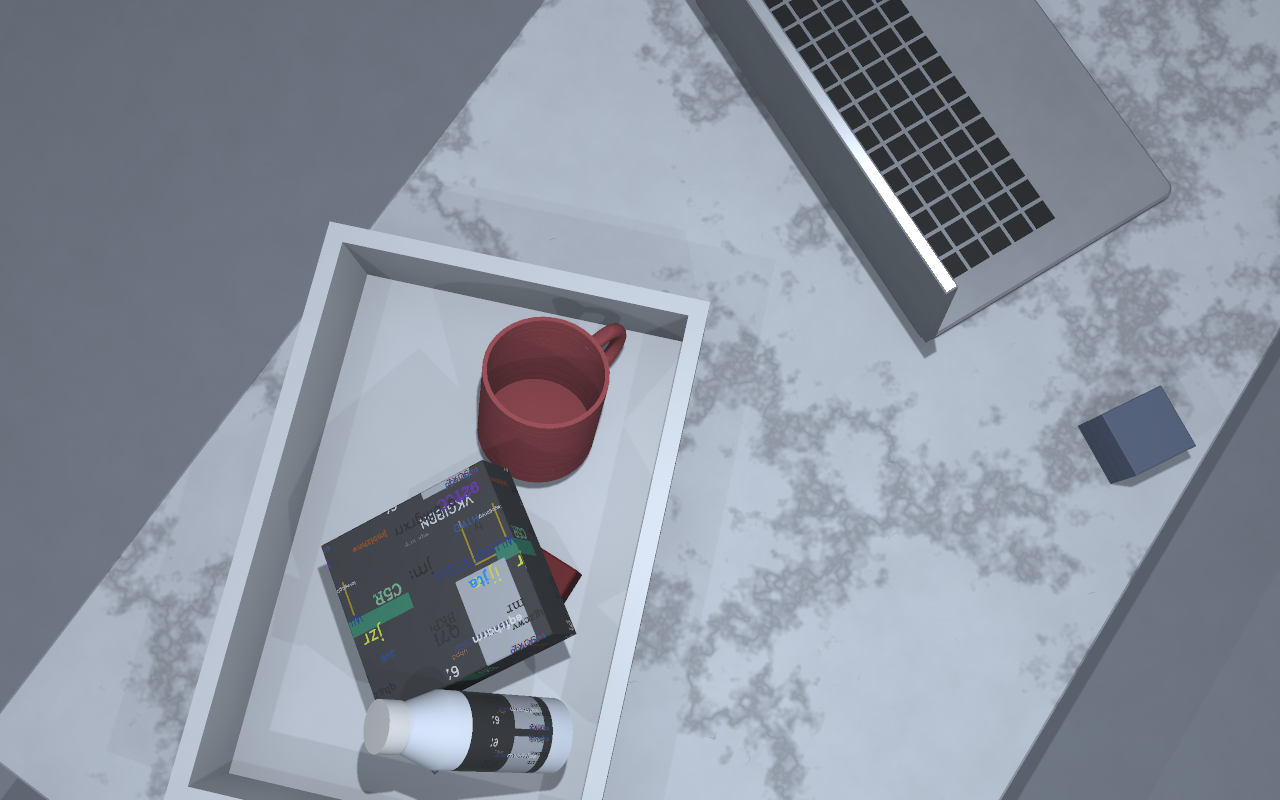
### Next: overall length of the bottle at pixel (472, 731). Round it.
5 in

### Compared to 2.1 in, is the bottle at pixel (472, 731) wider? Write 1 for yes and 0 for no.
0

### Looking at the picture, what's the actual width of the box at pixel (447, 587)? Round it.
5 in

